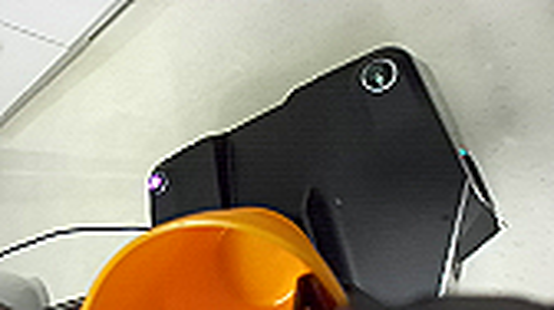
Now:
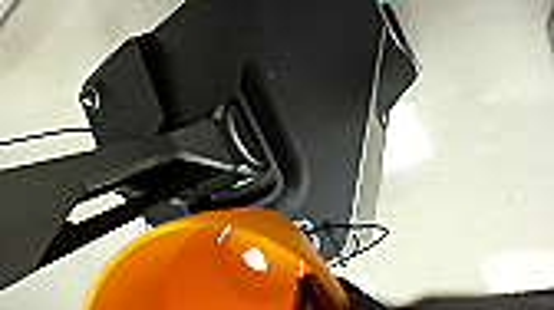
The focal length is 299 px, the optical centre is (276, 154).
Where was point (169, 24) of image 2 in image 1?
[244, 131]
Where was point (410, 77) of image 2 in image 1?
[492, 230]
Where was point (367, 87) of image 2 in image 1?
[446, 239]
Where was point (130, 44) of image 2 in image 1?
[205, 143]
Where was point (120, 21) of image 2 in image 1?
[199, 113]
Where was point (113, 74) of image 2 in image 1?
[183, 166]
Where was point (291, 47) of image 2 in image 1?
[362, 179]
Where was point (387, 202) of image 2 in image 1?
out of view
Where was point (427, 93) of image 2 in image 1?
[502, 237]
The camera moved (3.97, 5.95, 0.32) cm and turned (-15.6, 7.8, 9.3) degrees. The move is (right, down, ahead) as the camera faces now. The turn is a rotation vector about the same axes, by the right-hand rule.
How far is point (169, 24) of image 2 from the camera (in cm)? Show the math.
Same point in image 1: (244, 131)
Lens distortion: small
With the camera's turn undone = (244, 131) rotated by (15.6, -7.8, -9.3) degrees = (188, 53)
Parallax in y = 53 - 24 = 29 px
Pixels from centre = 53 - 154 = -101 px
Depth = (focal length · move down - pixels from centre · move ahead) / parallax = (299 · 5.95 - (-101) · 0.32) / 29 = (1779.05 - (-32.32)) / 29 = 1811.37 / 29 = 62.5 cm
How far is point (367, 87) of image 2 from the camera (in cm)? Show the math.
Same point in image 1: (446, 239)
Lens distortion: small
With the camera's turn undone = (446, 239) rotated by (15.6, -7.8, -9.3) degrees = (396, 130)
Parallax in y = 130 - 87 = 43 px
Pixels from centre = 130 - 154 = -24 px
Depth = (focal length · move down - pixels from centre · move ahead) / parallax = (299 · 5.95 - (-24) · 0.32) / 43 = (1779.05 - (-7.68)) / 43 = 1786.73 / 43 = 41.6 cm
